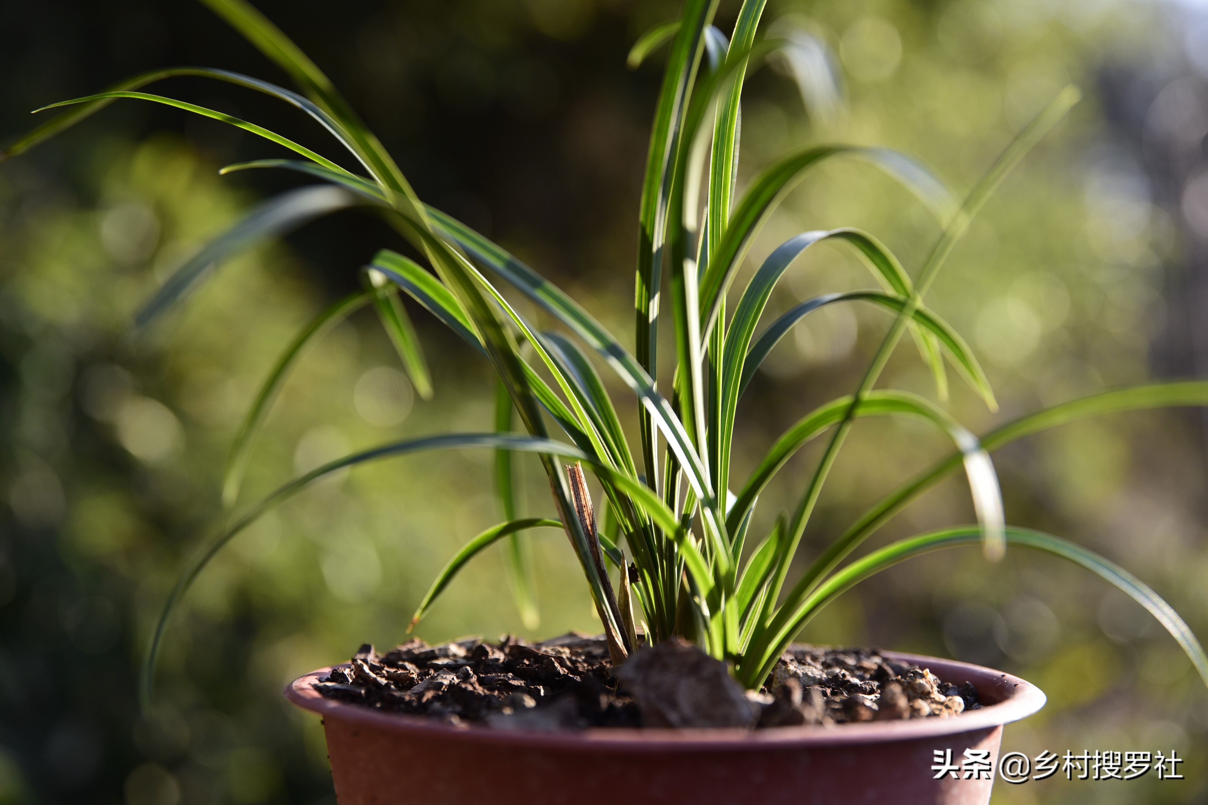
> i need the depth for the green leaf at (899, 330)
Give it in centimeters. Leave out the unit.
26.8
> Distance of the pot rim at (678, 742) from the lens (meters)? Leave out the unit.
0.235
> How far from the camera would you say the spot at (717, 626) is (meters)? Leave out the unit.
0.290
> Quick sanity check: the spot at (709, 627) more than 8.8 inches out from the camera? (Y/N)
Y
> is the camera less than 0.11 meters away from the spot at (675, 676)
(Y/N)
N
